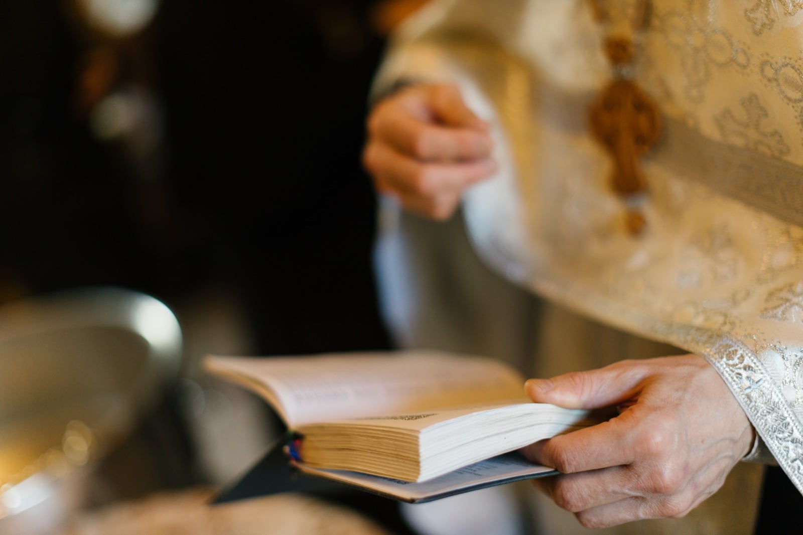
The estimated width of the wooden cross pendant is 4.1 centimeters.
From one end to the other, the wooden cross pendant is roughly 10.1 centimeters.
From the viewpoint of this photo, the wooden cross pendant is 69.1 centimeters away.
